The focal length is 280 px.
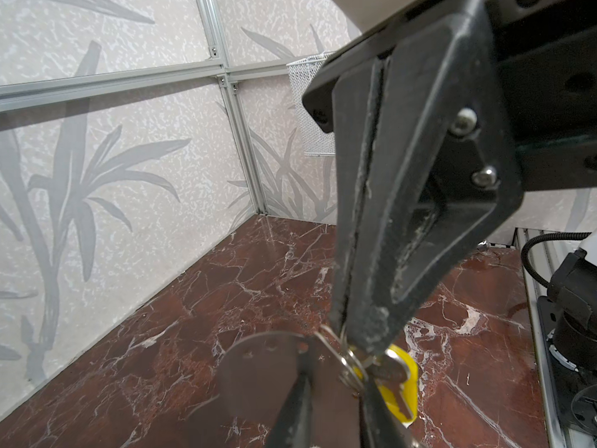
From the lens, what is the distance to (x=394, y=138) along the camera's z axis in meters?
0.073

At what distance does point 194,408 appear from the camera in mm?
415

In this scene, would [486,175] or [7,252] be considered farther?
[7,252]

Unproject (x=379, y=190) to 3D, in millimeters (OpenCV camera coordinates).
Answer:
(22, -8, 73)

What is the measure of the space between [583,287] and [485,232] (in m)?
0.325

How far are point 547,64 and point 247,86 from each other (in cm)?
79.8

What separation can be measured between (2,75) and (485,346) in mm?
808

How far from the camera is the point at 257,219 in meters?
0.865

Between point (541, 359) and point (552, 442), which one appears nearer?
point (552, 442)

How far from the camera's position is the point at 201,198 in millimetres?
786

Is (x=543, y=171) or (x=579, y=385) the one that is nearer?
(x=543, y=171)

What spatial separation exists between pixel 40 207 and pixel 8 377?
0.259 metres

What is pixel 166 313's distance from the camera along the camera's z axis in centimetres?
59.7

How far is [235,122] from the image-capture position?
2.735 ft

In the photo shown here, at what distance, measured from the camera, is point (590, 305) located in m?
0.268

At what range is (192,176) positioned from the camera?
0.761 m

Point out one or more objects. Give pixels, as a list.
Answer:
- yellow-tagged key (405,384)
- keyring (265,372)

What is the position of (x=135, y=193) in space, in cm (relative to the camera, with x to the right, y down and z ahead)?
(-34.1, -5.9, 65.0)
